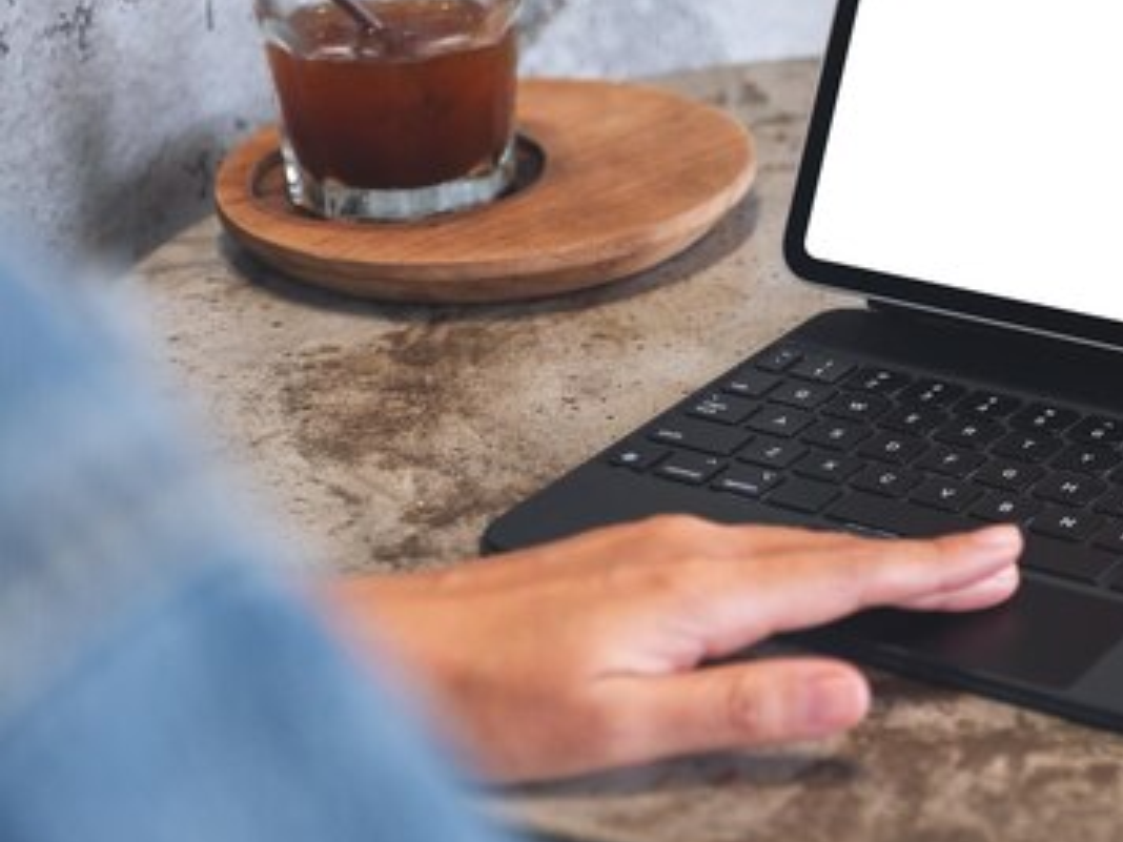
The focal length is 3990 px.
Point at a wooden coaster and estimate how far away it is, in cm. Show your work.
Pixel: (531, 231)
Edge pixels: (241, 244), (752, 162)
Size in the image = sqrt((752 - 241)^2 + (244 - 162)^2) = 518 px
Real size ≈ 15.7 cm
Distance = focal length * real size / size in the image = 3990 * 15.7 / 518 = 120.9 cm
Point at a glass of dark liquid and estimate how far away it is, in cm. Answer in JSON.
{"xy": [424, 42], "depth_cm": 120.2}
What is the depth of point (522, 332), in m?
1.166
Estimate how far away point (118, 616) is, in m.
0.603
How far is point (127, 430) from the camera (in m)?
0.608
